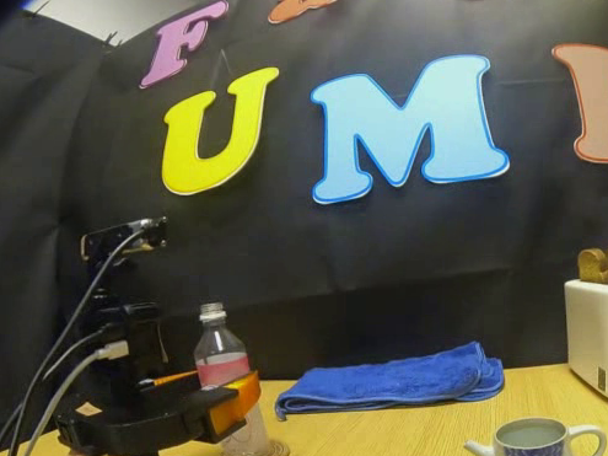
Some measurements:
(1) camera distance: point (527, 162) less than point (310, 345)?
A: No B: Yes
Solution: B
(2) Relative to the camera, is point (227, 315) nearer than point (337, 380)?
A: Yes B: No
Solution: B
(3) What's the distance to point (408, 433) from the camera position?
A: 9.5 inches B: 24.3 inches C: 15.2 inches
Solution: C
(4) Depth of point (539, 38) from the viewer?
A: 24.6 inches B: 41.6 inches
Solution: A
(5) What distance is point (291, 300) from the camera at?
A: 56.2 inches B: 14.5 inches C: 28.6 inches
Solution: C
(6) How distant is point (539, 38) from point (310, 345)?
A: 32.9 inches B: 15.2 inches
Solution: A
